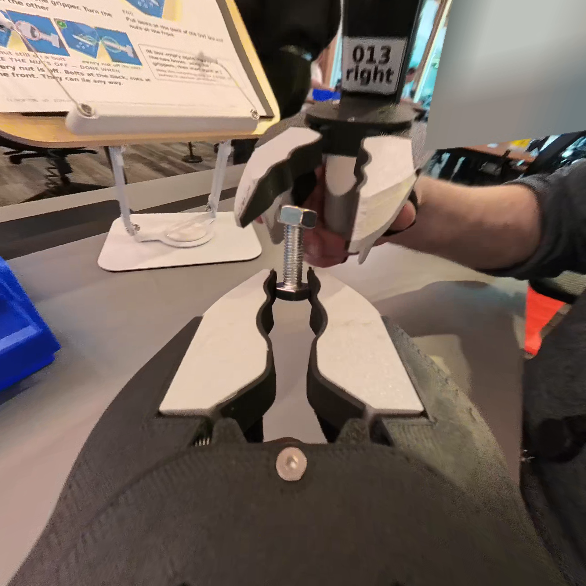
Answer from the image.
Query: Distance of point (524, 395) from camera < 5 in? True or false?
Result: false
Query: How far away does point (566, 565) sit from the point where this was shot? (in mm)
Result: Somewhere near 177 mm.
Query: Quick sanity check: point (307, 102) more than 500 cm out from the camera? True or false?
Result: false
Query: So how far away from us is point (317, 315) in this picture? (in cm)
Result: Depth: 10.0 cm.
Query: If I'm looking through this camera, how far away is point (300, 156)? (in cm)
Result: Depth: 13.9 cm.
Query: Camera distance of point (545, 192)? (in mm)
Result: Its depth is about 291 mm.
